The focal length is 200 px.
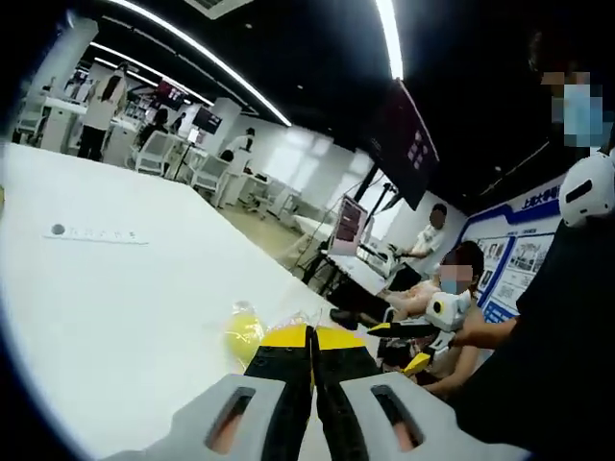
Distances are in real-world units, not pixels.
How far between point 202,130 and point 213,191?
1.228 metres

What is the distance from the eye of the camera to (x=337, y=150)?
16.234 ft

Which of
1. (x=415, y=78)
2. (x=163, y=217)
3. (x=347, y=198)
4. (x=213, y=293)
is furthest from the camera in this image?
(x=415, y=78)

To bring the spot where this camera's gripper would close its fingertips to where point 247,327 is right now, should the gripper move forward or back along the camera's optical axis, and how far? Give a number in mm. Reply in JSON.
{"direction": "forward", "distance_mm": 172}

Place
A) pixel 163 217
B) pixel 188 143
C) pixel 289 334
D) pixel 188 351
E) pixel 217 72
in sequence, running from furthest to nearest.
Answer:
pixel 217 72, pixel 188 143, pixel 163 217, pixel 188 351, pixel 289 334

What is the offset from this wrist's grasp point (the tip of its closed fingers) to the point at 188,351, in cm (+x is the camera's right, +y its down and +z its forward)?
(-17.8, 12.8, 9.5)

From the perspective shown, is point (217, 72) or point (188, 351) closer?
point (188, 351)

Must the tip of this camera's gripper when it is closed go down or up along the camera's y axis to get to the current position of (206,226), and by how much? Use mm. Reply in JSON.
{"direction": "up", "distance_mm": 66}

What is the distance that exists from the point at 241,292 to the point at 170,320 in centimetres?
21.1

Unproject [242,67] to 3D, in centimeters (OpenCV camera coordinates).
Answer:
(-139.1, -329.1, 295.7)

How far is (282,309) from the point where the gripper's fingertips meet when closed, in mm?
386

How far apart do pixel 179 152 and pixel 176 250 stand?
4717mm

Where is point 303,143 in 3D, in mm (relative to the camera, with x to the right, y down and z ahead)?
(-224, -2362, 5189)

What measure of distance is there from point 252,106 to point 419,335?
6704 mm

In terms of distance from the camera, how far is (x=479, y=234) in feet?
8.463

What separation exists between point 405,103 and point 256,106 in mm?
6082

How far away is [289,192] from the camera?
16.505ft

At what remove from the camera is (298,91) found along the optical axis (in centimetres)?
340.4

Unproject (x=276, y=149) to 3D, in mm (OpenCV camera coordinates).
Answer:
(-988, -2280, 5354)

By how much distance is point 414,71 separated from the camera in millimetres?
1512

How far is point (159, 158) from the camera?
1917 mm

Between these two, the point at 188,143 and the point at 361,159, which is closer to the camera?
the point at 188,143

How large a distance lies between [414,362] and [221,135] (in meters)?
6.695

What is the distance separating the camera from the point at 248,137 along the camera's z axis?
311.8 cm

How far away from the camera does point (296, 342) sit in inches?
3.27

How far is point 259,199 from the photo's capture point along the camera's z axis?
14.526ft

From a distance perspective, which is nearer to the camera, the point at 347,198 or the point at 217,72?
the point at 347,198
